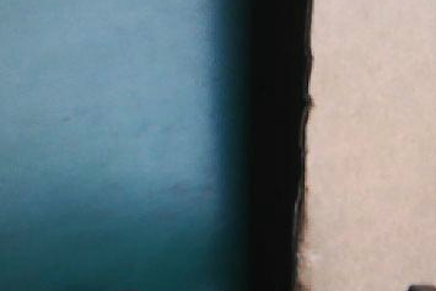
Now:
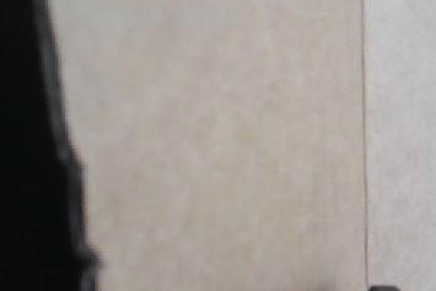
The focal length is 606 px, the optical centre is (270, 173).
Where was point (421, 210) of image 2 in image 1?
out of view
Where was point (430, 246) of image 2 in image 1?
out of view
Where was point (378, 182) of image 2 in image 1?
out of view
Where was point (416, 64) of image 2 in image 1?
out of view
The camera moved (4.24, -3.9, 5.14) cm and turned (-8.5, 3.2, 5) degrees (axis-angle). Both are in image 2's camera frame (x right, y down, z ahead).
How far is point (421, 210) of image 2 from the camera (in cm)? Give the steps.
Match in image 1: out of view, so can't triangulate
Depth ≈ 17.0 cm
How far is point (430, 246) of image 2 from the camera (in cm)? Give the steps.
Match in image 1: out of view, so can't triangulate
Depth ≈ 17.6 cm
